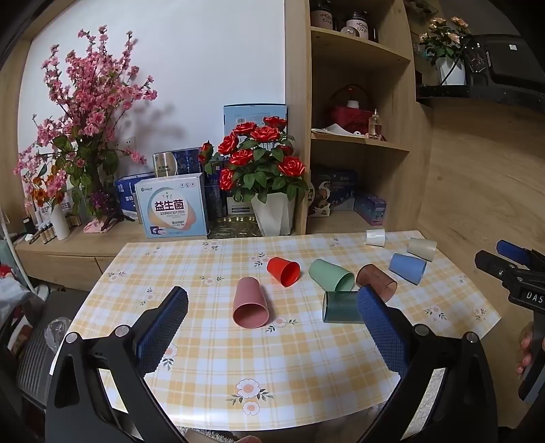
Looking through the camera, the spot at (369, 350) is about 13.1 inches away.
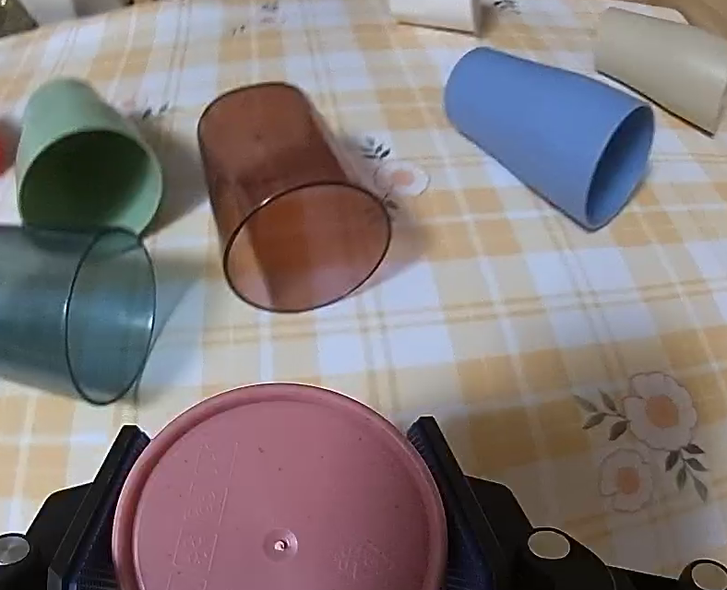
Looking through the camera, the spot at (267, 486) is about 3.4 inches away.
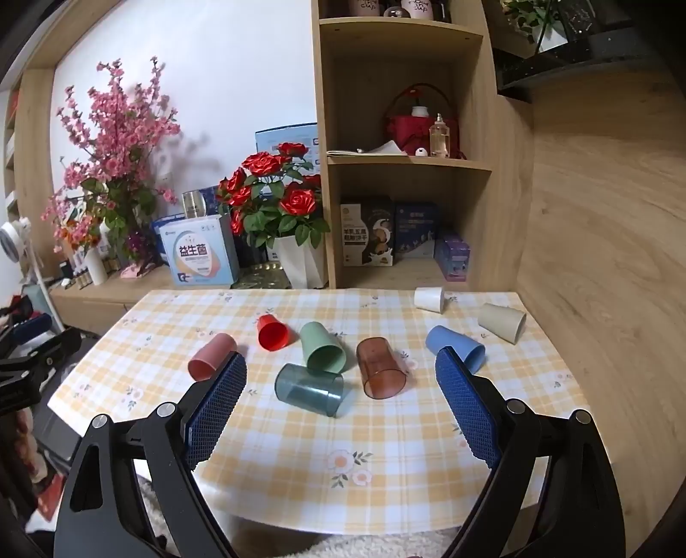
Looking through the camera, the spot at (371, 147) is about 33.2 inches away.
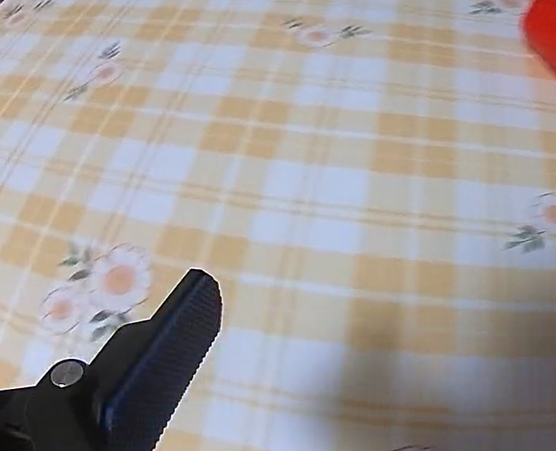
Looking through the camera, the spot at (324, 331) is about 9.0 inches away.
